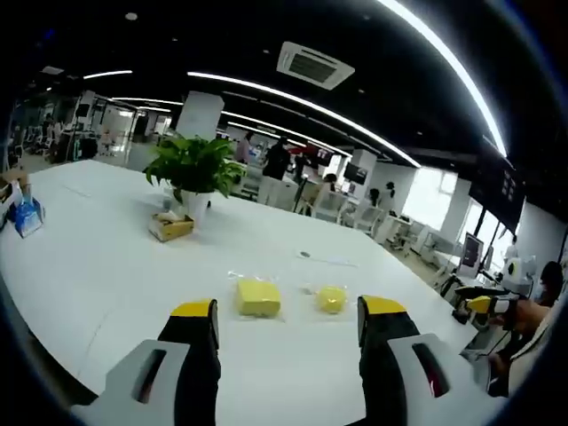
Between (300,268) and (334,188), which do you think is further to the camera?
(334,188)

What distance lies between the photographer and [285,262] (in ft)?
2.023

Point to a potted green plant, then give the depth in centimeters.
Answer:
(195, 169), 54.0 centimeters

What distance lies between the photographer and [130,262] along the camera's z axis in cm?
32.1

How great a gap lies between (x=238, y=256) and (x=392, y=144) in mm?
5265

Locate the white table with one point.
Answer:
(106, 266)

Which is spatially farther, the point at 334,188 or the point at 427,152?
the point at 427,152

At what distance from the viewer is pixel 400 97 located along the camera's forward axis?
211.1 centimetres

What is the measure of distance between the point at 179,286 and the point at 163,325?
0.386 ft

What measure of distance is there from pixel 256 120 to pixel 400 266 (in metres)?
5.891

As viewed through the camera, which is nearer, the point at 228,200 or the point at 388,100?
the point at 228,200

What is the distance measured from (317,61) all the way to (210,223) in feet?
7.816

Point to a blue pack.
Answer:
(27, 215)

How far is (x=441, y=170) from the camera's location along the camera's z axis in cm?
410.4

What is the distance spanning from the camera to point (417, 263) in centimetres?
380.2

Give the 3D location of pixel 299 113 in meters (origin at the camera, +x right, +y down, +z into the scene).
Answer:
(0.367, -3.017, 5.131)

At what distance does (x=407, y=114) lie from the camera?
251.8 cm

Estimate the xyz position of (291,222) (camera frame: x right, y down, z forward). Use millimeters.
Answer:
(24, 55, 1088)

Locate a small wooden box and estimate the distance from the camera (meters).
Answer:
(170, 227), 0.472 meters

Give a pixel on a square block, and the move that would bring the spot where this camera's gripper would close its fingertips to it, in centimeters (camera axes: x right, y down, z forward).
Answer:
[258, 297], offset (-5.6, 12.4, 23.2)

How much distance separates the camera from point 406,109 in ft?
7.827

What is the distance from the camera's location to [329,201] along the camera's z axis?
2868mm
